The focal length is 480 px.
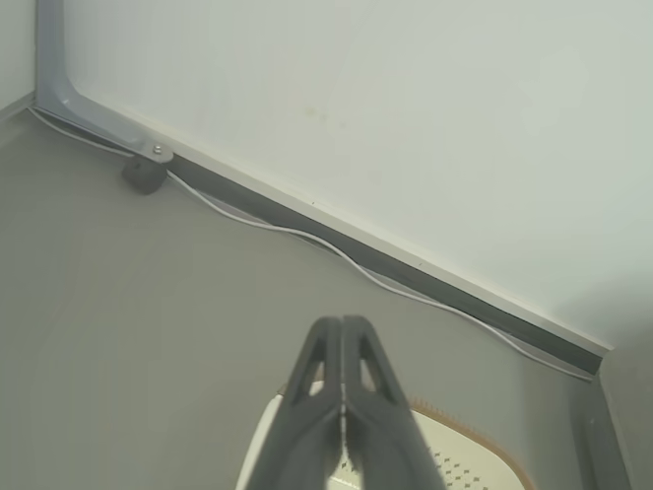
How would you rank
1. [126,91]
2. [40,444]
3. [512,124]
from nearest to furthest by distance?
[40,444] < [512,124] < [126,91]

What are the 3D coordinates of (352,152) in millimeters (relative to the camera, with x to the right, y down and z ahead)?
(43, -143, 769)

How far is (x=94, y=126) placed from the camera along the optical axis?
768 millimetres

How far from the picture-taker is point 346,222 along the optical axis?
2.755 ft

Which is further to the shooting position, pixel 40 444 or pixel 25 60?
pixel 25 60

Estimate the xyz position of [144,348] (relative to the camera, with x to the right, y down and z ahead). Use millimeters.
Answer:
(-229, 132, 604)

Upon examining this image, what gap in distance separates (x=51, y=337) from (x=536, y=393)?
2.497ft

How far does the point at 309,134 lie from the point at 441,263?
12.74 inches

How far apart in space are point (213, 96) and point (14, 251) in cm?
35.7

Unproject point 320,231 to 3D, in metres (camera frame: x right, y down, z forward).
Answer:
(-0.007, -0.022, 0.859)

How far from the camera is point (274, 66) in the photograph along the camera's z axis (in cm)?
71.7

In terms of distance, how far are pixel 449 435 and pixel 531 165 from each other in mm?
430

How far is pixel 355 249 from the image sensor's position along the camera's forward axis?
2.847ft

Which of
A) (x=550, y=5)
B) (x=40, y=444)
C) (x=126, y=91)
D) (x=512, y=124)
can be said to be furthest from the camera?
(x=126, y=91)

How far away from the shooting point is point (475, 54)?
2.114 feet

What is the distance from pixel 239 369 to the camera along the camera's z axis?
63.0cm

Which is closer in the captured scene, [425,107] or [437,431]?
[437,431]

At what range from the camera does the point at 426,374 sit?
74.8 centimetres

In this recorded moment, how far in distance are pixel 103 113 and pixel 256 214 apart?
11.23 inches

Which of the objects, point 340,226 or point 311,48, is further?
point 340,226

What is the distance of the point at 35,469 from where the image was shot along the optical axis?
460 mm

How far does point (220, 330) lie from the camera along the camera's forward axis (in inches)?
26.13

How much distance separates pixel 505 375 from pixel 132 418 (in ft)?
2.02
